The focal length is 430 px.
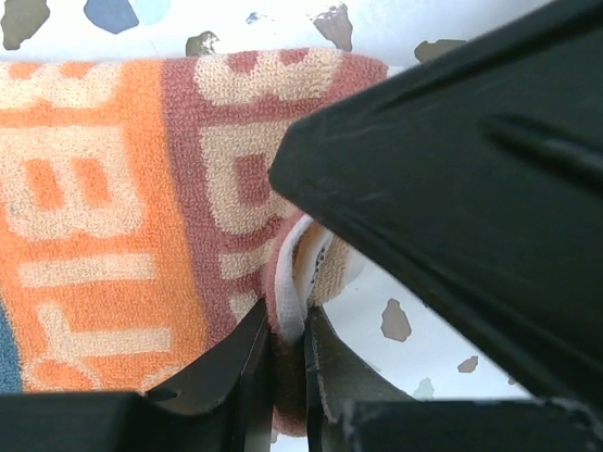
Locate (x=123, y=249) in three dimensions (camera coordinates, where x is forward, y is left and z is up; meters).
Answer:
(0.137, 0.057, -0.008)

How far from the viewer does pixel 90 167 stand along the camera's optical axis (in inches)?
5.04

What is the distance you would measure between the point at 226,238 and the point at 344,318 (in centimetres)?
6.4

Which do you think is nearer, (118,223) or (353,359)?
(353,359)

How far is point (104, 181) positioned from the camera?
0.425 ft

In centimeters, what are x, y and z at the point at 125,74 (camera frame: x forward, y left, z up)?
(12.5, 5.1, 4.4)

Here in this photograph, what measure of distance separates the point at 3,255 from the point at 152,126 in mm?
65

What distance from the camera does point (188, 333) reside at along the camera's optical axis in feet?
0.48

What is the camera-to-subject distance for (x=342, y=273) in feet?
0.47

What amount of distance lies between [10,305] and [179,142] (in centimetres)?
8.1

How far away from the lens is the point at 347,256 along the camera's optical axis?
0.463ft

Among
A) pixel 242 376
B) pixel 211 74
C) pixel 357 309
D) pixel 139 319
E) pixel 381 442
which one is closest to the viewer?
pixel 381 442

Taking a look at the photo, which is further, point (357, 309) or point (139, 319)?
point (357, 309)

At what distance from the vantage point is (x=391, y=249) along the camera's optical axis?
0.06 meters

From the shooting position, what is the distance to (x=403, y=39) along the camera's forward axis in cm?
14.1

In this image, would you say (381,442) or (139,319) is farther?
(139,319)

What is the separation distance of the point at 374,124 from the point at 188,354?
0.12m

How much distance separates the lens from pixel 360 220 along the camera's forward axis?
63 millimetres

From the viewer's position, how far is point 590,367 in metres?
0.04

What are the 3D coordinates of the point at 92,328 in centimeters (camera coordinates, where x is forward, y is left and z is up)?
(14.6, 7.2, -3.5)

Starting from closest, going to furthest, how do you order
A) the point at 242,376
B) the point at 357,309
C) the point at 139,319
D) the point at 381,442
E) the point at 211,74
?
the point at 381,442, the point at 242,376, the point at 211,74, the point at 139,319, the point at 357,309

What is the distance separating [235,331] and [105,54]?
3.78 inches

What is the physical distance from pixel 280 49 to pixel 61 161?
7.6 centimetres
